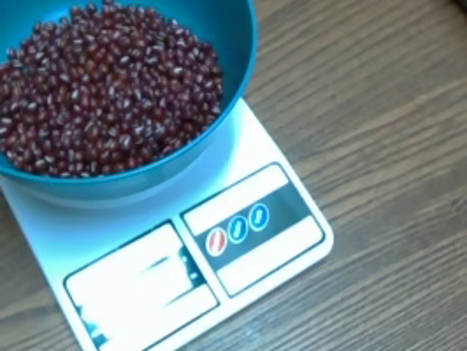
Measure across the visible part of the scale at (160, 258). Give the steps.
True size ~ 15.1 cm
Edge pixels: (50, 283), (287, 161)
Size in the image = sqrt((287 - 50)**2 + (283 - 161)**2) = 267 px
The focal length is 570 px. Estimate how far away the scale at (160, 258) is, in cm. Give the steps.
Depth = focal length * true size / size in the image = 570 * 15.1 / 267 = 32.2 cm
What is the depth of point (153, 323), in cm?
30.3
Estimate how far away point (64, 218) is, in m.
0.318
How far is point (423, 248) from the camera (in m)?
0.348
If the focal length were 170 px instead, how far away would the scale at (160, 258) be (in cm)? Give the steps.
Depth = focal length * true size / size in the image = 170 * 15.1 / 267 = 9.6 cm
